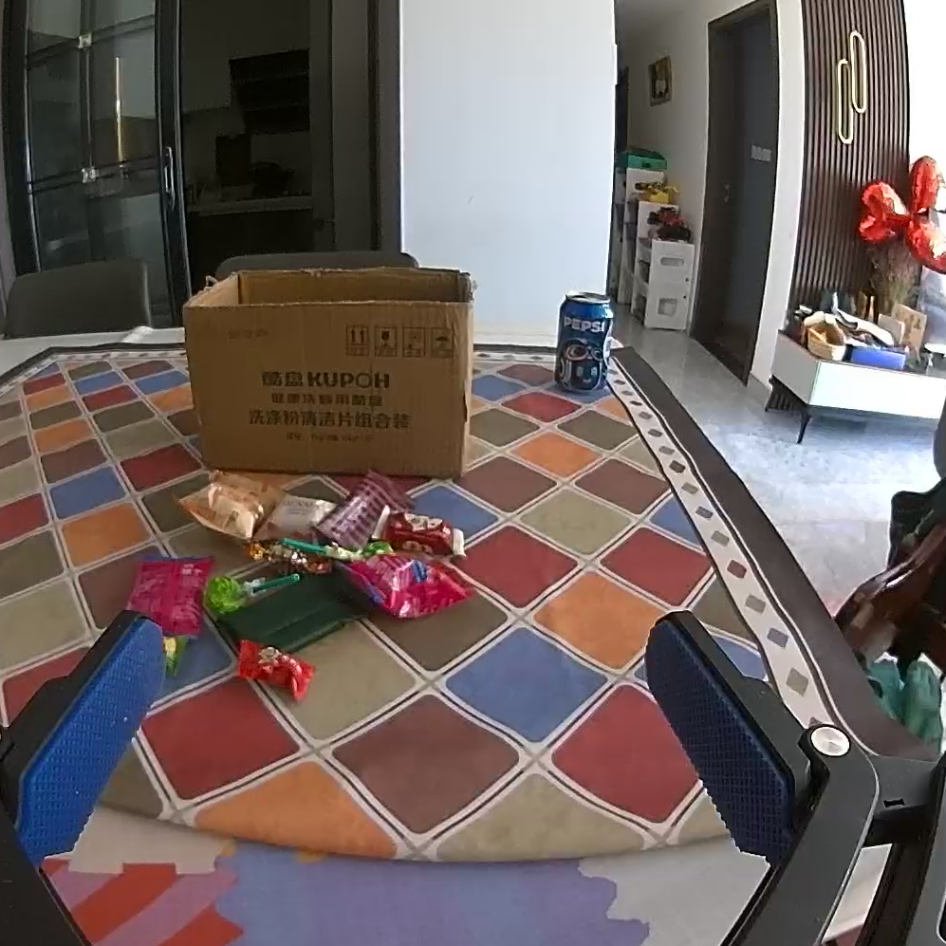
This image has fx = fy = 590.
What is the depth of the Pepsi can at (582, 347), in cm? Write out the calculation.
True size ≈ 11.4 cm
Edges: (579, 392), (588, 292)
Size in the image = √((588 − 579)² + (392 − 292)²) = 100 px
Distance = focal length × true size / size in the image = 590 × 11.4 / 100 = 67.3 cm
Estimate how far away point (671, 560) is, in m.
0.383
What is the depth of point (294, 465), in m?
0.492
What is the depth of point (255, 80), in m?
3.154
